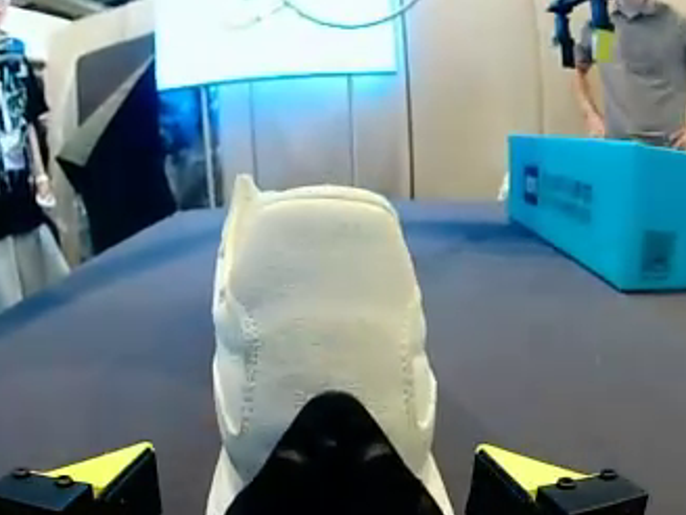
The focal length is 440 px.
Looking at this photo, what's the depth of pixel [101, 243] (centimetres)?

213.3 cm

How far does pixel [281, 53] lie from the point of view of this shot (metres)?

1.708 m

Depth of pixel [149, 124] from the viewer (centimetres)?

192.1 cm

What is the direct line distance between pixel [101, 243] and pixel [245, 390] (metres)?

2.402 m

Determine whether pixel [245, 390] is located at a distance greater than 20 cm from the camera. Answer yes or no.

No

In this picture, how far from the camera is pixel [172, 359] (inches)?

11.1 in

